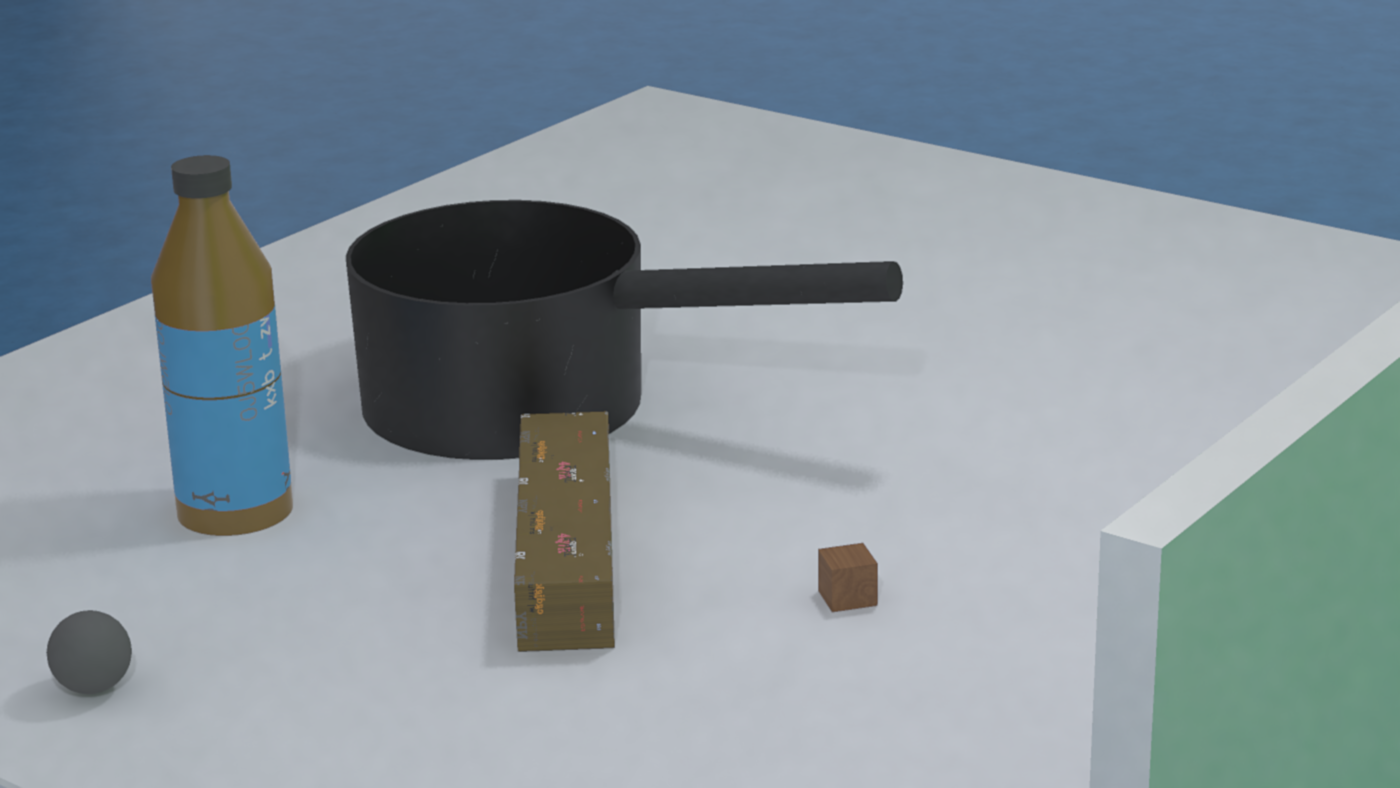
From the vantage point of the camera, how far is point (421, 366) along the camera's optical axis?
1515mm

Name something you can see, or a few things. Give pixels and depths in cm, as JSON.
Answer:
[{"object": "block", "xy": [847, 577], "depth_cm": 135.3}, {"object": "pot", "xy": [538, 345], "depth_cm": 150.6}]

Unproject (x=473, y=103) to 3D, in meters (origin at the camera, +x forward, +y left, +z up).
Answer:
(4.887, 0.407, 0.522)

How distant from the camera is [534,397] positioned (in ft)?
4.981

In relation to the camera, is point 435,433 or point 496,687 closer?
point 496,687

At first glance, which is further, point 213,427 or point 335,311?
point 335,311

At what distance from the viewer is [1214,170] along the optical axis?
4.474 meters

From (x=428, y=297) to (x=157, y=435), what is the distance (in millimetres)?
187

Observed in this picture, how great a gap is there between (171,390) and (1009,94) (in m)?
3.581

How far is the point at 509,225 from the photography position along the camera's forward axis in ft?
5.405

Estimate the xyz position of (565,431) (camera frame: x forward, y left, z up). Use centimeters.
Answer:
(147.2, 7.3, -2.0)

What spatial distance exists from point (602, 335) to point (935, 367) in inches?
8.84

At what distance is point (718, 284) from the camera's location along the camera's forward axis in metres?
1.494

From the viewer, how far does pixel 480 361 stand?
150.4 centimetres

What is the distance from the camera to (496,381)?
1.509 metres

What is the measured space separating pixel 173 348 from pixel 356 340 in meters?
0.166

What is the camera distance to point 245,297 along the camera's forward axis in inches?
55.26

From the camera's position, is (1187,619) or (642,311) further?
(642,311)
